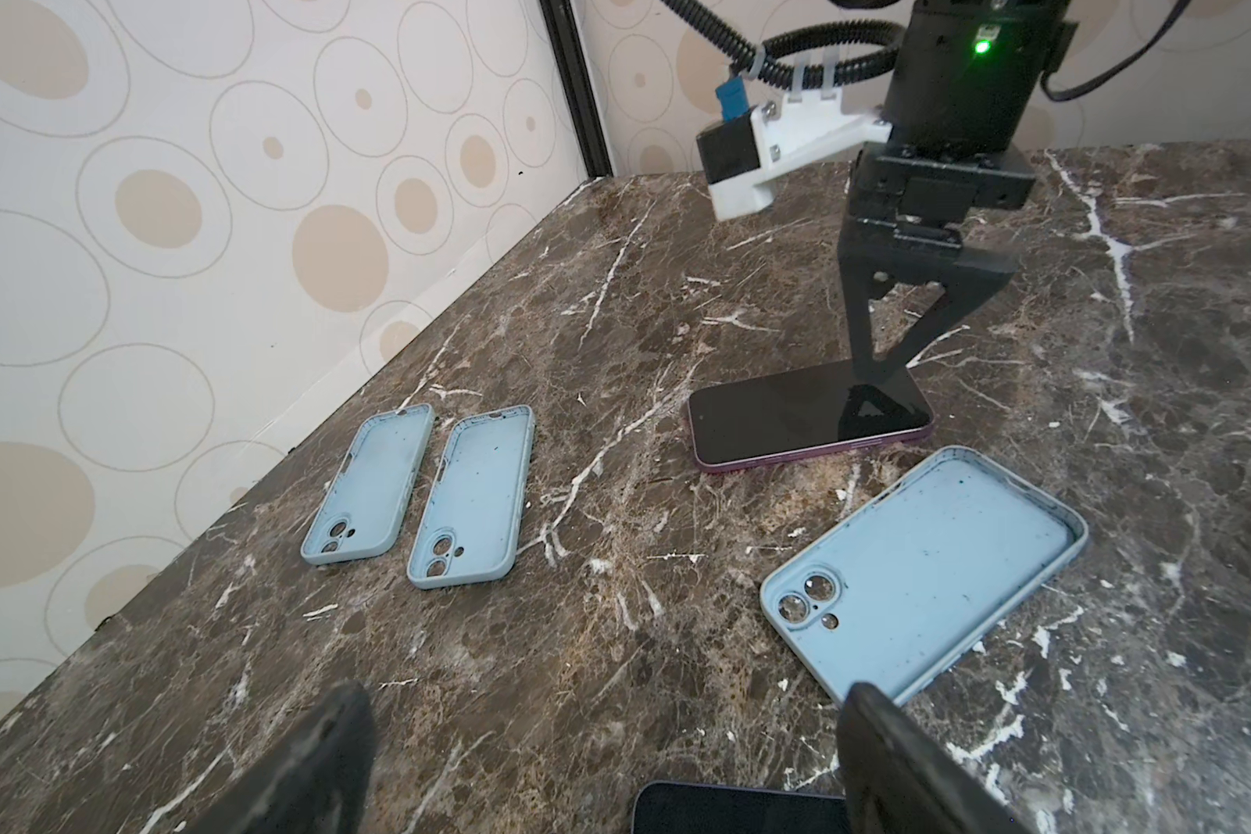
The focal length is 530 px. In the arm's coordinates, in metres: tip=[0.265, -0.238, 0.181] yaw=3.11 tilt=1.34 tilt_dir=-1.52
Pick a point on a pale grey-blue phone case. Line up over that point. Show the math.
Pale grey-blue phone case: pixel (916, 574)
Where the gripper would land: below the picture
Gap right in the picture ~ 0.113 m
Gap up in the picture ~ 0.110 m
Picture right, in the arm's axes = (cos(yaw), sin(yaw)) = (cos(3.11), sin(3.11)) = (-1.000, 0.032)
Picture up, in the arm's axes = (-sin(yaw), cos(yaw)) = (-0.032, -1.000)
Move = gap right * picture right + gap up * picture up = 0.113 * (-1.000, 0.032) + 0.110 * (-0.032, -1.000) = (-0.117, -0.106) m
Goal = tip + move = (0.265, -0.238) + (-0.117, -0.106) = (0.148, -0.344) m
Length of the move = sqrt((-0.117)**2 + (-0.106)**2) = 0.158 m
Lined up to begin with (within 0.02 m)? 0.158 >= 0.02, so no
